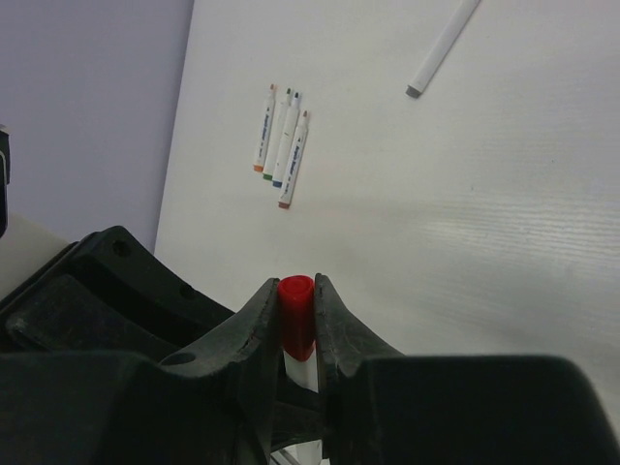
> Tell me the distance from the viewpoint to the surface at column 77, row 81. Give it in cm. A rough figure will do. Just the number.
67
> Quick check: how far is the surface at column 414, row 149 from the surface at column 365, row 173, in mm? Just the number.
53
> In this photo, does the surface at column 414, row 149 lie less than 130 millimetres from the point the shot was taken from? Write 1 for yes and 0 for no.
0
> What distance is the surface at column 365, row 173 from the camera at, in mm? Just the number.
350
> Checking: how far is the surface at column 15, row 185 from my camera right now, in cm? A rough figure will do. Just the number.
63
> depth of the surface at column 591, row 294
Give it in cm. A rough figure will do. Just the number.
21
